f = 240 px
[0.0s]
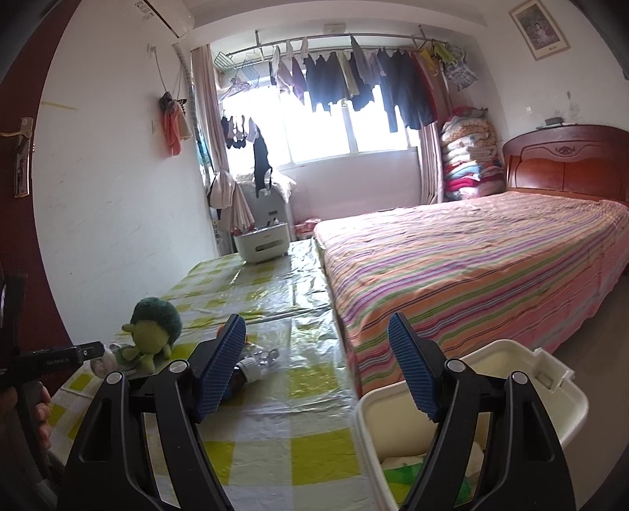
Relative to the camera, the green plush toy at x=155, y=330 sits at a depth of thirty-two centimetres.
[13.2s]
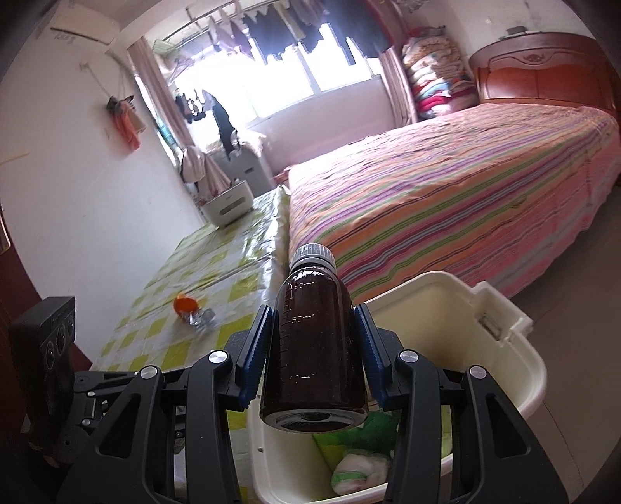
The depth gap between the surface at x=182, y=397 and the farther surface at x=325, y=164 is one hundred four centimetres.
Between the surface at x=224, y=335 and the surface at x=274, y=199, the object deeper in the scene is the surface at x=274, y=199.
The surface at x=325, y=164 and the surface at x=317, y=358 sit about one hundred twelve centimetres from each other.
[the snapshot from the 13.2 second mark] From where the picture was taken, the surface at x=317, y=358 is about eight centimetres away.
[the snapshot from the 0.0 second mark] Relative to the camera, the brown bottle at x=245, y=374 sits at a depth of twenty-five centimetres.
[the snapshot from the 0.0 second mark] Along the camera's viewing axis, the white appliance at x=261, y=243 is eighty-five centimetres out.
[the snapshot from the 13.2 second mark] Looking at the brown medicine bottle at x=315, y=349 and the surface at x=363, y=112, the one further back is the surface at x=363, y=112.
